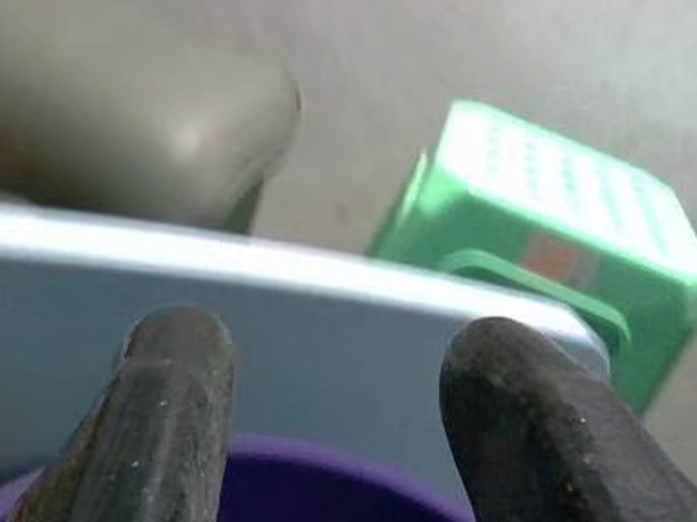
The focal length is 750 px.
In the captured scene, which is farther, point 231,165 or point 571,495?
point 231,165

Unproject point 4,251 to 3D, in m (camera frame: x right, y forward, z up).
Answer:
(-0.131, 0.274, 0.003)

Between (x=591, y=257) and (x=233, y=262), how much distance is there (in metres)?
0.411

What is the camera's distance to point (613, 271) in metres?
0.636

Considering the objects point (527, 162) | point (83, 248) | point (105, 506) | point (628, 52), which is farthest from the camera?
point (628, 52)

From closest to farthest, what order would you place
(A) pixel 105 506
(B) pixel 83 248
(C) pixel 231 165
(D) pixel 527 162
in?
(A) pixel 105 506
(B) pixel 83 248
(C) pixel 231 165
(D) pixel 527 162

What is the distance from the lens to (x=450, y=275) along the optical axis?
0.655 meters

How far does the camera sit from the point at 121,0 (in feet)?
2.656

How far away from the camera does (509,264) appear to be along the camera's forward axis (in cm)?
64.7

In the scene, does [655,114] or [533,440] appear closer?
[533,440]

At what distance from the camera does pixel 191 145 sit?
2.042 ft

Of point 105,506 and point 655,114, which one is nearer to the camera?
point 105,506

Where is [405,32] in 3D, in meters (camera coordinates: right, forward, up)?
(0.071, 0.962, 0.288)

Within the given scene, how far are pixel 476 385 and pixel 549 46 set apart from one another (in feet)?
2.910

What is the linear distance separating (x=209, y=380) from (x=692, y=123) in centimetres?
91.5

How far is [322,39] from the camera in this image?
3.307 feet

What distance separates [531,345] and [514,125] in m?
0.760

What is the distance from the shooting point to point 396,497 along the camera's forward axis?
304 millimetres

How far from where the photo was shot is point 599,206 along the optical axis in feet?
2.316

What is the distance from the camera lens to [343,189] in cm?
106.3

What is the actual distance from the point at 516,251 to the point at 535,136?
0.717 ft

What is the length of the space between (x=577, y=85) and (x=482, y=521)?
0.890 meters

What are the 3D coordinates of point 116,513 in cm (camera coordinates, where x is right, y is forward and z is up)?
(-1.8, 5.7, -2.0)
